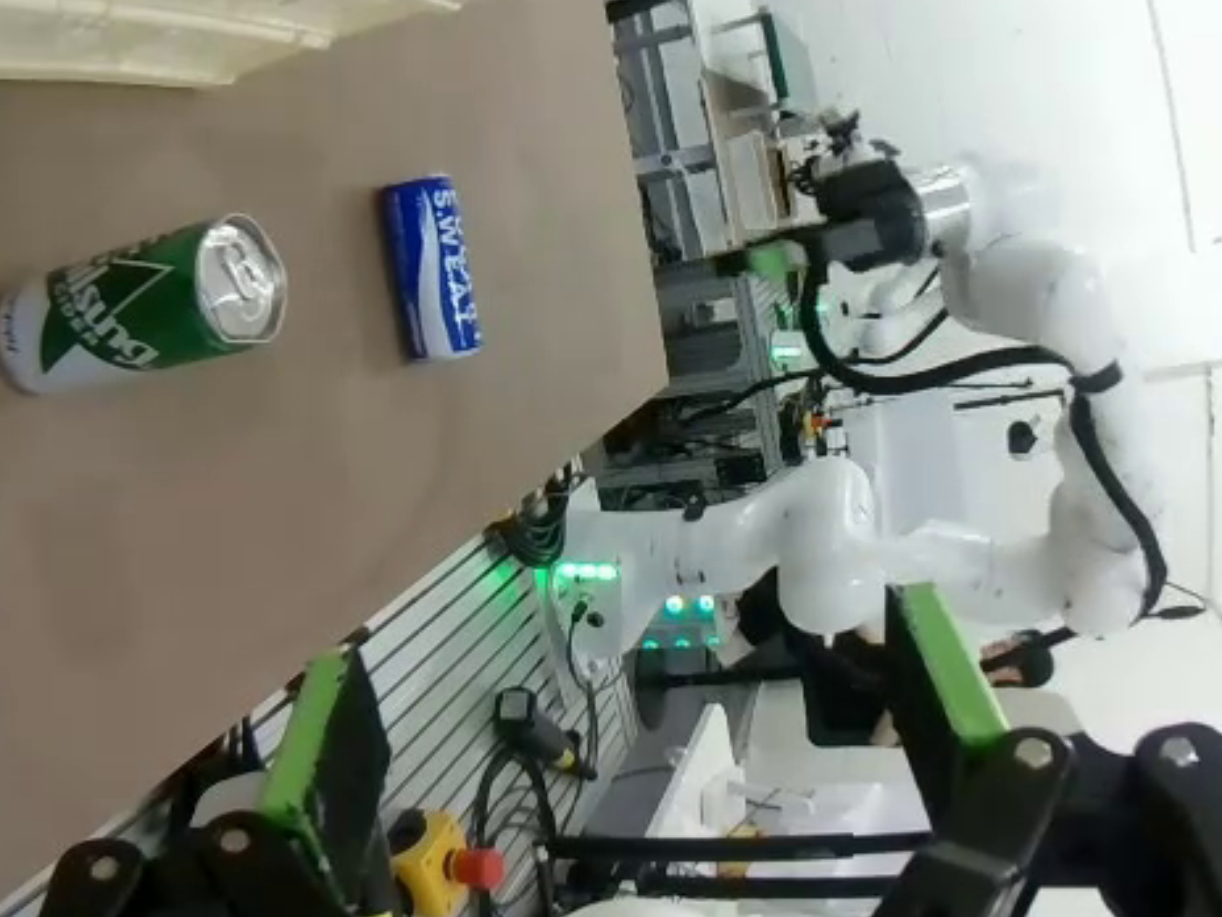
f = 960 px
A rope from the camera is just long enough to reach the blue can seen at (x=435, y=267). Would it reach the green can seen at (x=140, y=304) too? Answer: yes
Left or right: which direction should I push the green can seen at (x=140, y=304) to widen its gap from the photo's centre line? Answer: left
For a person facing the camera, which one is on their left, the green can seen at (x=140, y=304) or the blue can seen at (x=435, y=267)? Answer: the blue can
